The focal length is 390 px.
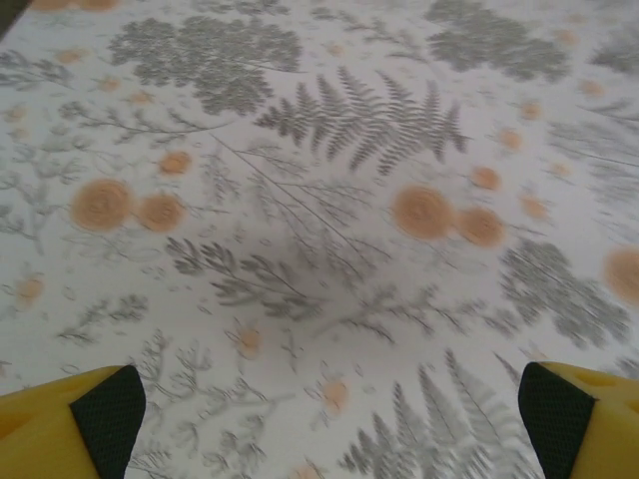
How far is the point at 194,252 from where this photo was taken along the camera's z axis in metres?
0.25

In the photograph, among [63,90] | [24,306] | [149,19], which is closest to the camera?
[24,306]

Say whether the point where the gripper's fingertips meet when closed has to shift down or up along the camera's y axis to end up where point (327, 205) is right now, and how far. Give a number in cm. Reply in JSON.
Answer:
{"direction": "up", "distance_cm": 5.8}

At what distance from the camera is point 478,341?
0.23 meters

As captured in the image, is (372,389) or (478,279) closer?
(372,389)

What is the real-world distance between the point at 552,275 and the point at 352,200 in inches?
5.52

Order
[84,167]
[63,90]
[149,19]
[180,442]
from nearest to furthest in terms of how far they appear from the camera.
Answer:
1. [180,442]
2. [84,167]
3. [63,90]
4. [149,19]

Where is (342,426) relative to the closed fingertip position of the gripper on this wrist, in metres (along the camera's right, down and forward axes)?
(0.009, 0.069, 0.120)

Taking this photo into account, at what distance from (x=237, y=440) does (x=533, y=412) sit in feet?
0.55

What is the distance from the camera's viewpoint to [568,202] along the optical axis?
274 mm

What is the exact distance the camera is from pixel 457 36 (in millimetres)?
333

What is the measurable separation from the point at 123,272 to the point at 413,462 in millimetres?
204

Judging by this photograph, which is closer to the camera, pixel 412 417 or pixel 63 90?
pixel 412 417

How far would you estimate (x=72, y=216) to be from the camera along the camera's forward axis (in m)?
0.26

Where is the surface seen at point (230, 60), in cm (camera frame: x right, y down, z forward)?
(-7.5, -14.5, 31.2)

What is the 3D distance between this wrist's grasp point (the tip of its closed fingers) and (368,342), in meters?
0.14

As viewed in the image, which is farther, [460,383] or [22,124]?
[22,124]

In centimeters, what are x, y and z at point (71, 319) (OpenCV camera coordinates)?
(-15.0, 4.8, 23.0)

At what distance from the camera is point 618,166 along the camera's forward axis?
0.29 metres

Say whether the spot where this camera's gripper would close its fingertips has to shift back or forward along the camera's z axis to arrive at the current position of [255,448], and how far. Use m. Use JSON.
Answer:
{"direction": "forward", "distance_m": 0.114}

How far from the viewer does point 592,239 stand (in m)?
0.26

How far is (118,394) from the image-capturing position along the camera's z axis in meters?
0.08

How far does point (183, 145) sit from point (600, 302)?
0.30 meters

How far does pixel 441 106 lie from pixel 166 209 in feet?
0.72

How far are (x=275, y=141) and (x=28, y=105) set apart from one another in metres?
0.19

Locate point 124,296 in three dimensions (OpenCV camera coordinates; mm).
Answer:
(-121, 35, 236)

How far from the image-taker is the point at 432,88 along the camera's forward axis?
1.015ft
